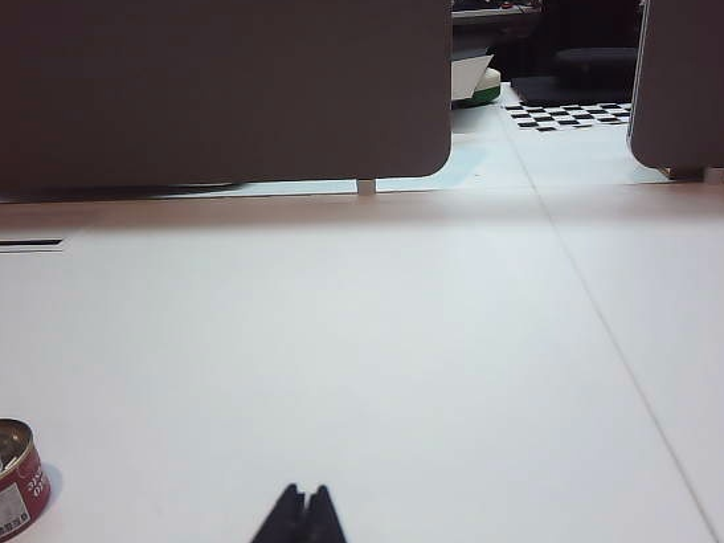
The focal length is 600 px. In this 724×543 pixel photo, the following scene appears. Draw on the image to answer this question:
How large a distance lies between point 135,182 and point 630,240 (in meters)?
0.559

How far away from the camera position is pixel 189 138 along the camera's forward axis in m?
0.699

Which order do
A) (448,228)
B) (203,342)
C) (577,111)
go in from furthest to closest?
(577,111)
(448,228)
(203,342)

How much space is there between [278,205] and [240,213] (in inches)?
1.80

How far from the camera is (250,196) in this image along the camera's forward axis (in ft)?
2.441

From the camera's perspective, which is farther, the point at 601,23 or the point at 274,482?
the point at 601,23

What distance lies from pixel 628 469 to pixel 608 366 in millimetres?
92

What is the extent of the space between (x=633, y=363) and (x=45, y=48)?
0.654 meters

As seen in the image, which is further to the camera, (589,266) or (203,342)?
(589,266)

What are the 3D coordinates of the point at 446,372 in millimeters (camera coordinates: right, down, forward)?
(56, 67, 397)

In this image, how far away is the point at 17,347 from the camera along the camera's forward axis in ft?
1.516

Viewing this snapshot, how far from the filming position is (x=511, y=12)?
11.229 ft

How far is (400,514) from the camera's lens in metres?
0.296

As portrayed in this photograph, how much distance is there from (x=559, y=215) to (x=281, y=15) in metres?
0.351

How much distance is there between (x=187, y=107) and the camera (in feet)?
2.226

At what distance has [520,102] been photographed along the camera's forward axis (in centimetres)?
112.1

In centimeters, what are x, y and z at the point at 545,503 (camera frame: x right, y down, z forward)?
(9.1, 11.5, 29.7)

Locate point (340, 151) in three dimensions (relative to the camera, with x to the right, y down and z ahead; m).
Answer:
(-0.024, -0.137, 0.691)

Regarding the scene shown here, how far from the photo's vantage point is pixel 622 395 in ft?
1.198

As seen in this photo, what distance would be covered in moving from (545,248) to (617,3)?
2.570 metres

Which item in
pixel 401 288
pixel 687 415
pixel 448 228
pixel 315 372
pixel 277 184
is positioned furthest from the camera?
pixel 277 184

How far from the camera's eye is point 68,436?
367mm

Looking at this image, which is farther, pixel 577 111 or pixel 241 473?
pixel 577 111
